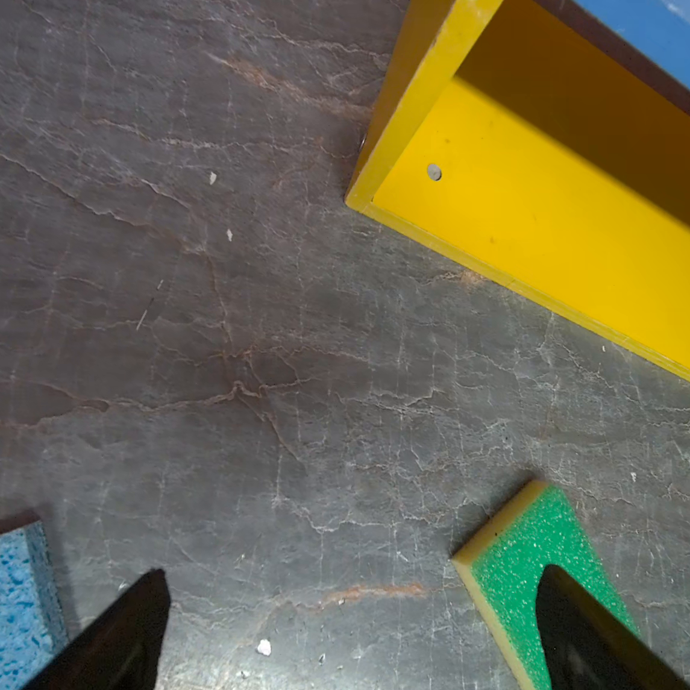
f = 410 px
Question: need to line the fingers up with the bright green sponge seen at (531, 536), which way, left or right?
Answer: Right.

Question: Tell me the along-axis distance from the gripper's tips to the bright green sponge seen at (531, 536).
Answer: Roughly 8.7 centimeters.

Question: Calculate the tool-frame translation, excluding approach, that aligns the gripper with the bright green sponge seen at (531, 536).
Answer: Right 9.3 centimeters, then down 8.4 centimeters.

